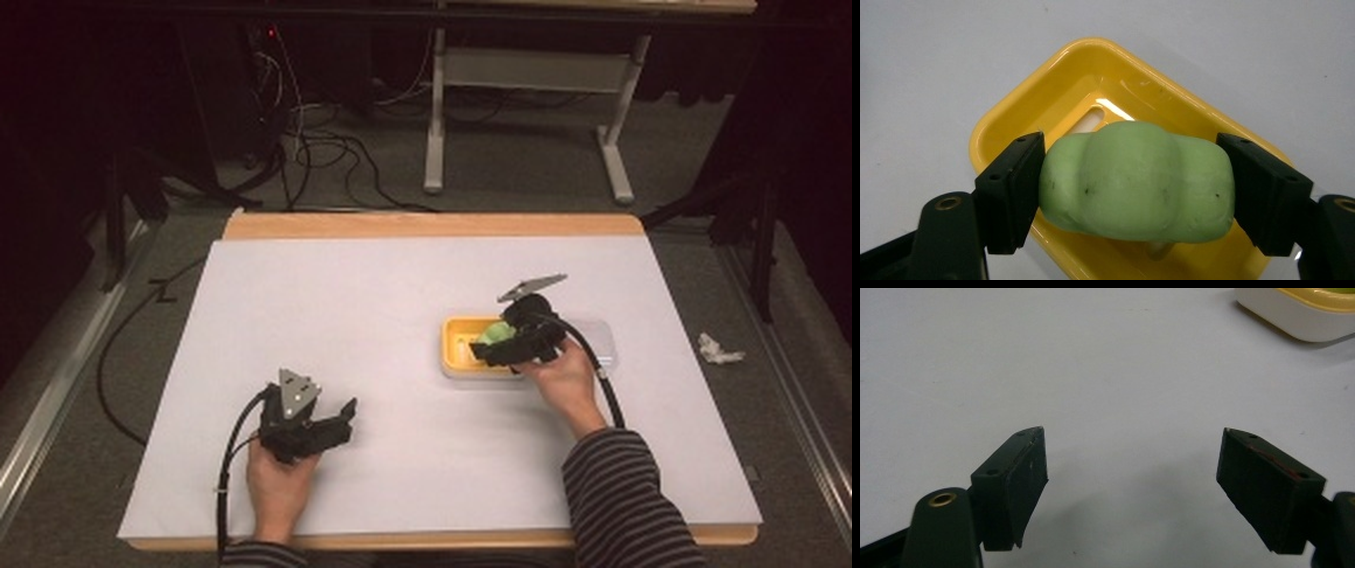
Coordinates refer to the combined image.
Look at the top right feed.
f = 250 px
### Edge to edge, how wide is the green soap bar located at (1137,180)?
3.3cm

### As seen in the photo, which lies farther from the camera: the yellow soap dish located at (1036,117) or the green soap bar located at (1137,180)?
the yellow soap dish

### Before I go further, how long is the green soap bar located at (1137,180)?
6.1cm

